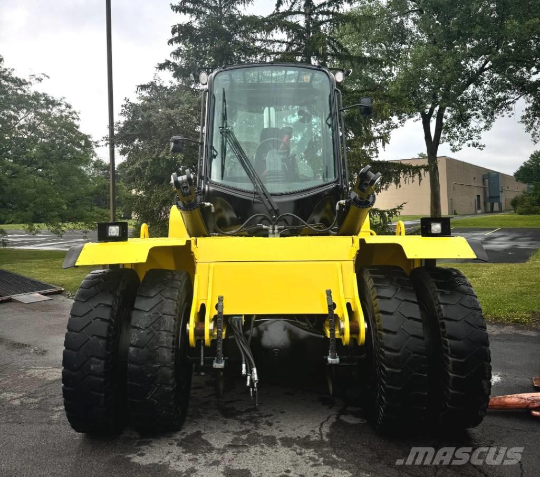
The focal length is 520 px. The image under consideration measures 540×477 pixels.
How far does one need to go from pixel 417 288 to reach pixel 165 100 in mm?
16335

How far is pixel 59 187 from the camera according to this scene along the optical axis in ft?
63.8

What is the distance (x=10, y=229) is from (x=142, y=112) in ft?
120

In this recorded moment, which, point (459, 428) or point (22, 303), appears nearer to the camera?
point (459, 428)

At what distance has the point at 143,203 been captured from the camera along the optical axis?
18156 millimetres

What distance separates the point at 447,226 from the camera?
3949 millimetres

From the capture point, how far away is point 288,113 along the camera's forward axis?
4922mm

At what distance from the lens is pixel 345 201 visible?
4.12m

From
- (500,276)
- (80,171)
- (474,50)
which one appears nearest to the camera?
(500,276)

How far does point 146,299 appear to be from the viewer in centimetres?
369

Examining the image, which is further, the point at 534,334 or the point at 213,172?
the point at 534,334

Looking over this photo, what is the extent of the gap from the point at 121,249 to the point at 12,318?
6350 millimetres

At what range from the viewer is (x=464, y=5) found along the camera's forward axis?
89.5 ft

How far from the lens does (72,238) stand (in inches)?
1265

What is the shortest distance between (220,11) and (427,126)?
14914 millimetres

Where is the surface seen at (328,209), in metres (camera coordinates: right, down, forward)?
(0.53, -0.26, 4.72)

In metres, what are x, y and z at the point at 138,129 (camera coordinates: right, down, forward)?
(-4.55, -3.78, 18.11)

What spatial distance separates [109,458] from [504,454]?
8.64 ft

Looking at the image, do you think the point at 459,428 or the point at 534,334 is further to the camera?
the point at 534,334

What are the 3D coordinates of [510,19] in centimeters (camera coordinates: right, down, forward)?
(1197, -1087, 2592)

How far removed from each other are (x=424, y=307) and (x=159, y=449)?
2.14 metres

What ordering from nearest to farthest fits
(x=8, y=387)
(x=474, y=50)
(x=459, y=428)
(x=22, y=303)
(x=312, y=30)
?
(x=459, y=428) < (x=8, y=387) < (x=22, y=303) < (x=312, y=30) < (x=474, y=50)

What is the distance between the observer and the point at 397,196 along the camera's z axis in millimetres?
62094
